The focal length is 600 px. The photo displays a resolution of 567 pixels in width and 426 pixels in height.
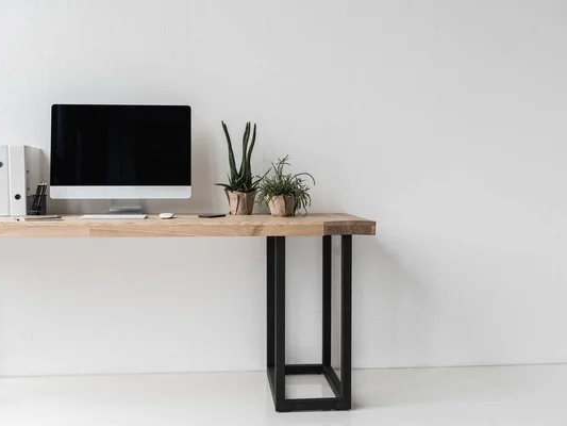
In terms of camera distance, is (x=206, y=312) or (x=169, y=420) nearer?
(x=169, y=420)

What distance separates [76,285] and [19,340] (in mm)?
354

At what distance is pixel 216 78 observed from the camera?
2.78 m

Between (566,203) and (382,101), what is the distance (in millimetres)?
1063

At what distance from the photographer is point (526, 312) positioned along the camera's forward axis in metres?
2.94

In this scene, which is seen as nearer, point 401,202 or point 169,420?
point 169,420

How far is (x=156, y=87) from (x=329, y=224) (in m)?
1.13

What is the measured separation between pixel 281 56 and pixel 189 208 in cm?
83

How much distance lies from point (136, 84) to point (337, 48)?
0.95 m

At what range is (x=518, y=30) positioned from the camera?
2.88 meters

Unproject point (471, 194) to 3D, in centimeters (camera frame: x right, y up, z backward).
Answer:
(92, 9, -290)

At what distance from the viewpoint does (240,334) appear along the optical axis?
284cm

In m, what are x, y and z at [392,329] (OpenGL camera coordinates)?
(0.53, -0.57, -2.90)

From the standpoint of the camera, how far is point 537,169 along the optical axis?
2.92 metres

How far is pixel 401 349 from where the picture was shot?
291 cm

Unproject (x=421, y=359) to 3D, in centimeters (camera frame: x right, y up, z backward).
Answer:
(68, -72, -292)

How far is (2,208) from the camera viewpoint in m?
2.51

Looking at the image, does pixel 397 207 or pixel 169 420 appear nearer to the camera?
pixel 169 420

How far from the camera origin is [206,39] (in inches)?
109

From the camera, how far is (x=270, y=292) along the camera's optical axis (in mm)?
2757

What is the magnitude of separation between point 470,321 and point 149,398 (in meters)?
1.56
